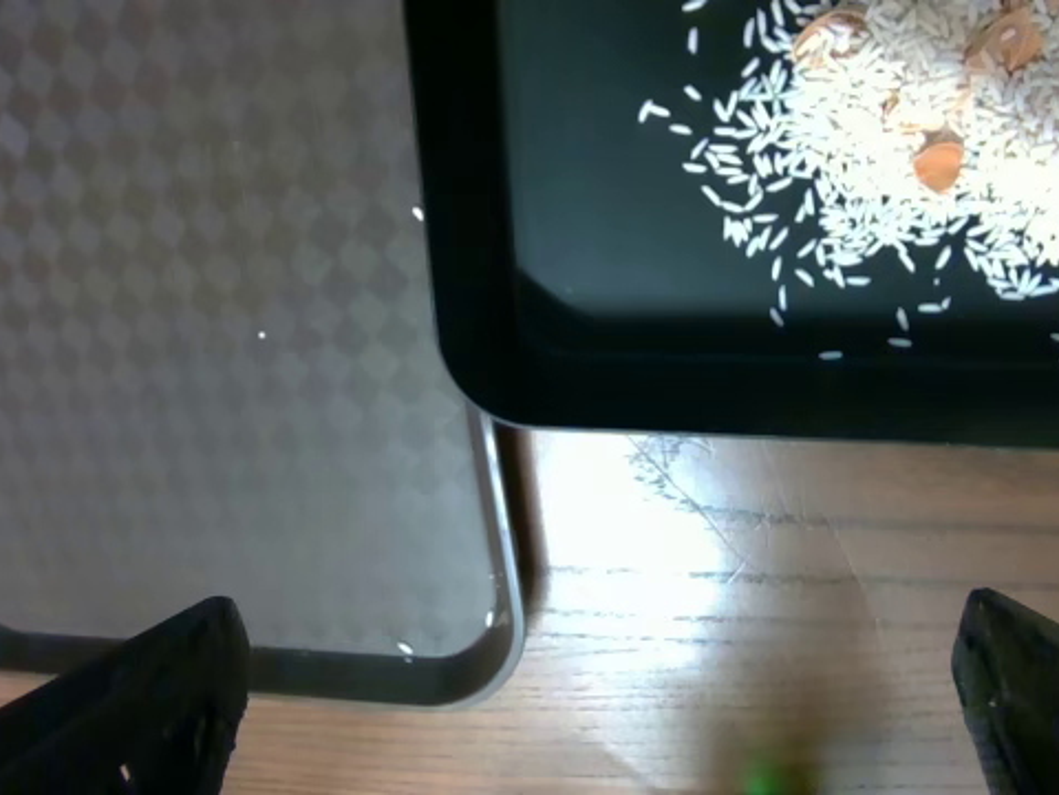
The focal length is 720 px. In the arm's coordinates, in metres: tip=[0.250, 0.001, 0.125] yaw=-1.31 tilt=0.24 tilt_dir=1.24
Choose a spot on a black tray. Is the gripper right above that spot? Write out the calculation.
Black tray: at (605, 330)
Where the gripper would land: (672, 397)
Offset right in the image ≈ -0.024 m
Offset up in the image ≈ 0.015 m
Image right, in the arm's axes = (cos(yaw), sin(yaw)) = (cos(-1.31), sin(-1.31)) = (0.258, -0.966)
Image up, in the arm's axes = (-sin(yaw), cos(yaw)) = (0.966, 0.258)
Move = offset right · image right + offset up · image up = -0.024 · (0.258, -0.966) + 0.015 · (0.966, 0.258) = (0.008, 0.027) m
Target = tip + move = (0.250, 0.001) + (0.008, 0.027) = (0.258, 0.028) m
Length of the move = √(0.008² + 0.027²) = 0.028 m
Lined up (within 0.02 m)? 0.028 ≥ 0.02, so no
